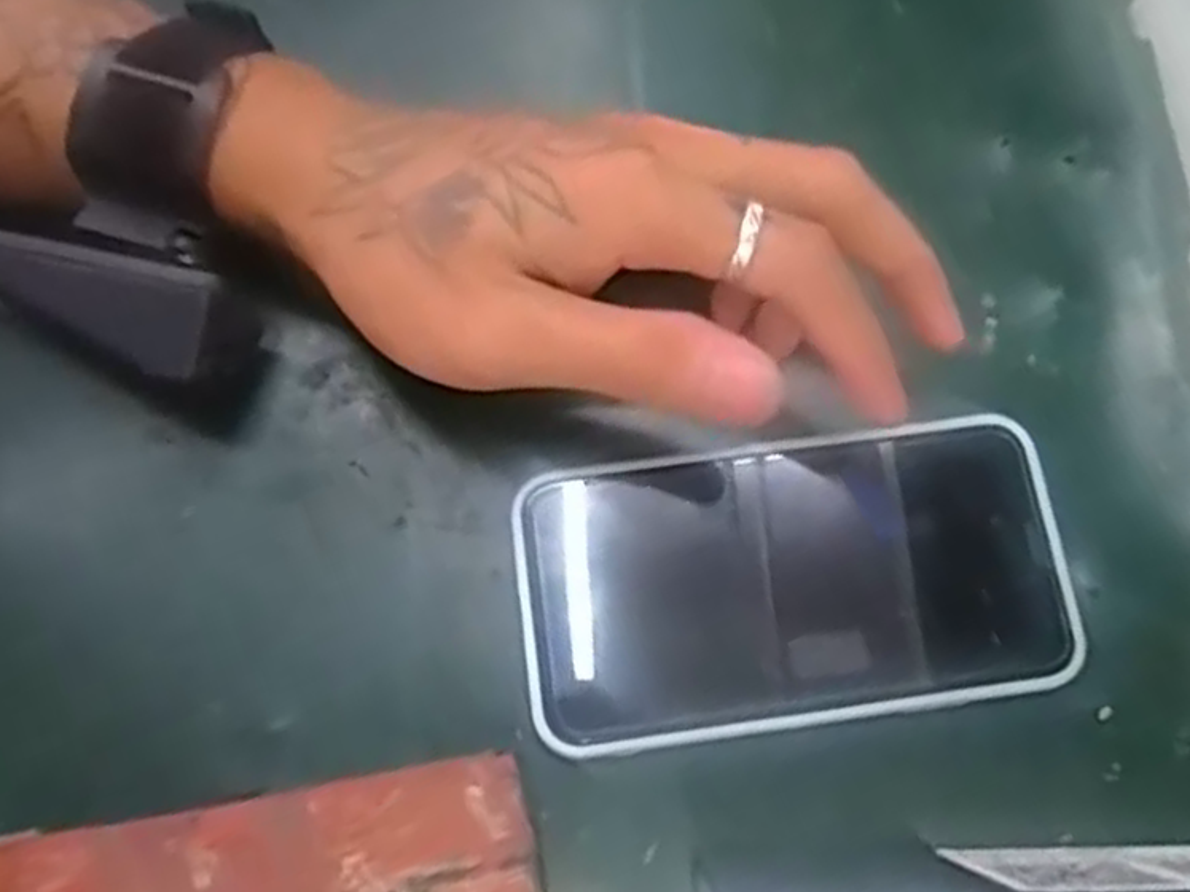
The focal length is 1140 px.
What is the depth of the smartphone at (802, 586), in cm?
30.5
